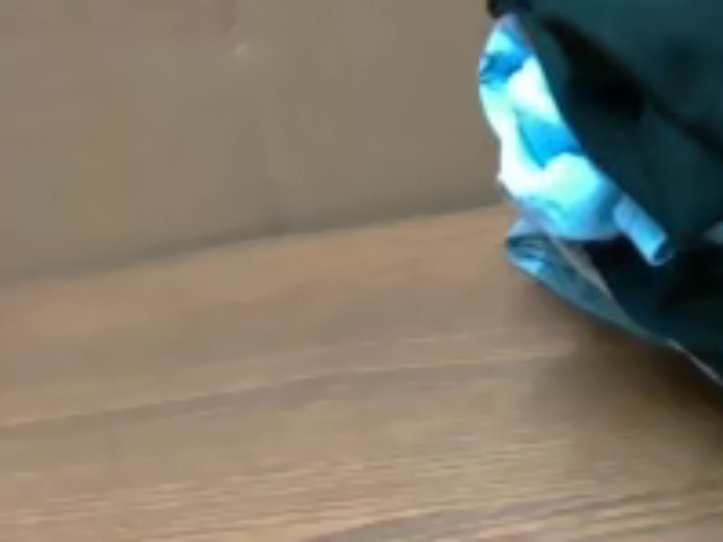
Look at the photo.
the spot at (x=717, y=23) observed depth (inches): 13
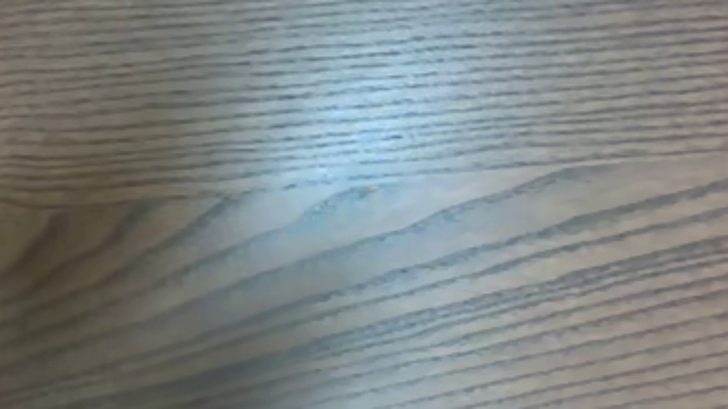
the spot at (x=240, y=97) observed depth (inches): 10
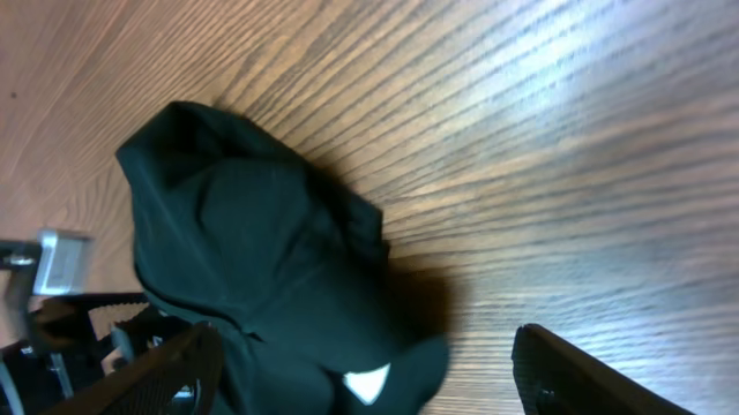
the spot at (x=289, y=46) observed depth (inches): 9
